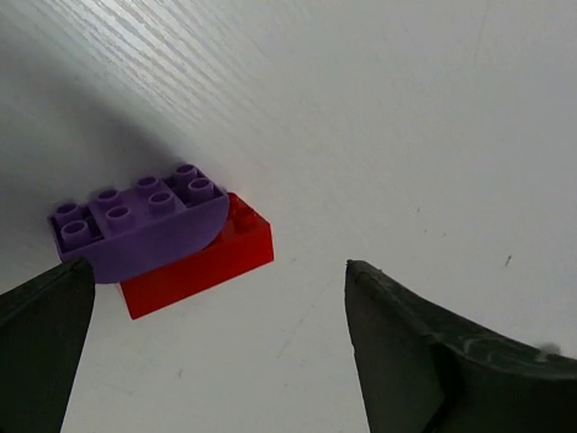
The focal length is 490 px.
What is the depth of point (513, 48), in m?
0.265
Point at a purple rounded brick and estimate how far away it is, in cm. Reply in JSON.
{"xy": [75, 235], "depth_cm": 16.7}
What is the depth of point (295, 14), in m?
0.197
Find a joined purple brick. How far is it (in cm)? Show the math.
Position in the image: (130, 232)
Edge pixels: (58, 252), (227, 198)
Size in the image = √((227 - 58)² + (252 - 198)²) = 177 px
Physical size ≈ 6.4 cm
Depth = focal length × physical size / size in the image = 490 × 6.4 / 177 = 17.7 cm
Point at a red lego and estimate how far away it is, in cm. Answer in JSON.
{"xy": [242, 248], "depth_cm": 19.7}
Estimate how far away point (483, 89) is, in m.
0.268
